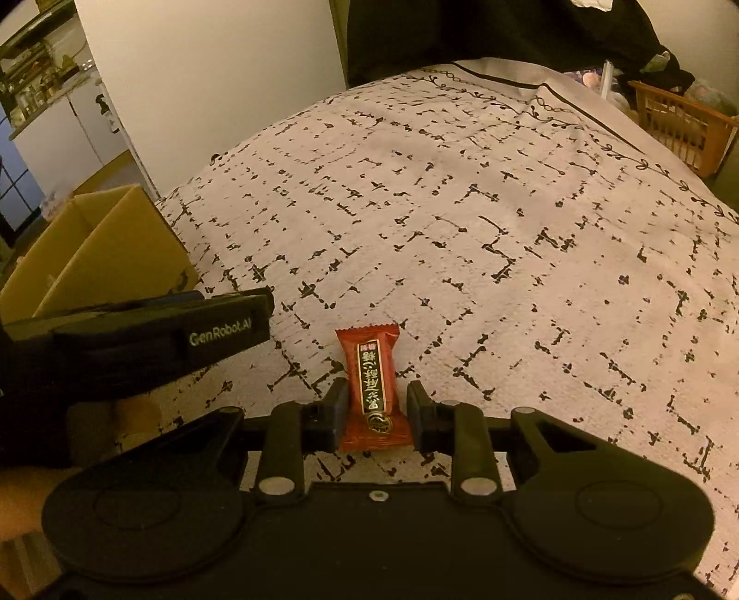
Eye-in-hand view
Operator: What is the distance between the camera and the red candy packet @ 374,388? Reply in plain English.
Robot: By my estimate, the red candy packet @ 374,388 is 5.3 in from the camera.
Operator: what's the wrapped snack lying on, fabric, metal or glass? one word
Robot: Fabric
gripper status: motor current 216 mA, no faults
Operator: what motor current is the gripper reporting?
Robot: The gripper is reporting a motor current of 216 mA.
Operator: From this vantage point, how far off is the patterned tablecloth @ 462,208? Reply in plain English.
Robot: The camera sees the patterned tablecloth @ 462,208 at a depth of 9.4 in.
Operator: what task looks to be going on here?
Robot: The gripper is lining up to pick up a small wrapped snack.
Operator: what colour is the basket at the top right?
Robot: orange-brown
